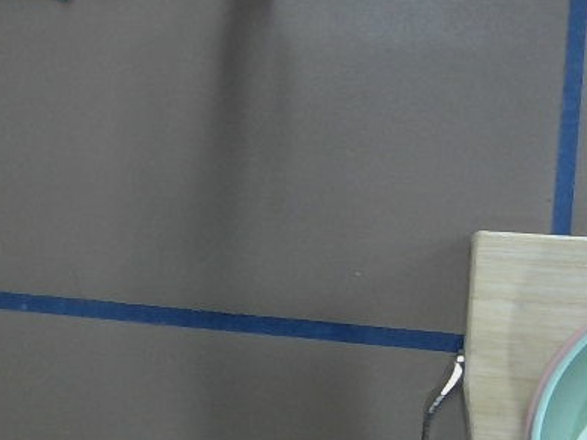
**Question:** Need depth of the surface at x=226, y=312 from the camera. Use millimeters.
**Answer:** I'd estimate 384 millimeters.

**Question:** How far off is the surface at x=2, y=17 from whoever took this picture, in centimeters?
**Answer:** Somewhere near 41.7 centimeters.

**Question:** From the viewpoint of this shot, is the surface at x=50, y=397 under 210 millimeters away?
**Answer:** no

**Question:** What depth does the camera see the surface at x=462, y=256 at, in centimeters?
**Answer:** 36.6 centimeters or so.

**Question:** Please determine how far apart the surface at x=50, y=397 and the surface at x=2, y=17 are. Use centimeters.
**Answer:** Around 21.8 centimeters.

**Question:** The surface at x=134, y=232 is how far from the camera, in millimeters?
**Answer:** About 395 millimeters.

